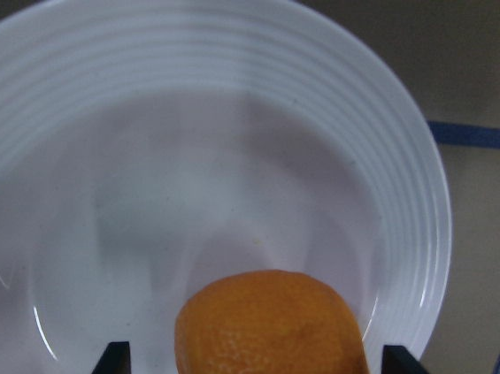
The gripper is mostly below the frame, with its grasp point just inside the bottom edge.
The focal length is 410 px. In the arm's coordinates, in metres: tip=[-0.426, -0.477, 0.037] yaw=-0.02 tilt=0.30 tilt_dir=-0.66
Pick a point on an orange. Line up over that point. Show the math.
Orange: at (271, 351)
Spot straight below the gripper: (250, 360)
Gap right in the image ~ 0.000 m
Gap up in the image ~ 0.020 m
Image right, in the arm's axes = (cos(yaw), sin(yaw)) = (cos(-0.02), sin(-0.02)) = (1.000, -0.020)
Image up, in the arm's axes = (-sin(yaw), cos(yaw)) = (0.020, 1.000)
Move = gap right * image right + gap up * image up = 0.000 * (1.000, -0.020) + 0.020 * (0.020, 1.000) = (0.000, 0.020) m
Target = tip + move = (-0.426, -0.477) + (0.000, 0.020) = (-0.426, -0.457) m
Distance to move = sqrt(0.000**2 + 0.020**2) = 0.02000 m
Lined up already (within 0.02 m)? 0.02000 >= 0.02, so no
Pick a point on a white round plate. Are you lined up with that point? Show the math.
White round plate: at (137, 152)
Spot straight below the gripper: (250, 360)
Gap right in the image ~ -0.037 m
Gap up in the image ~ 0.081 m
Image right, in the arm's axes = (cos(yaw), sin(yaw)) = (cos(-0.02), sin(-0.02)) = (1.000, -0.020)
Image up, in the arm's axes = (-sin(yaw), cos(yaw)) = (0.020, 1.000)
Move = gap right * image right + gap up * image up = -0.037 * (1.000, -0.020) + 0.081 * (0.020, 1.000) = (-0.035, 0.082) m
Target = tip + move = (-0.426, -0.477) + (-0.035, 0.082) = (-0.461, -0.395) m
Distance to move = sqrt((-0.035)**2 + 0.082**2) = 0.089 m
Lined up (within 0.02 m)? 0.089 >= 0.02, so no
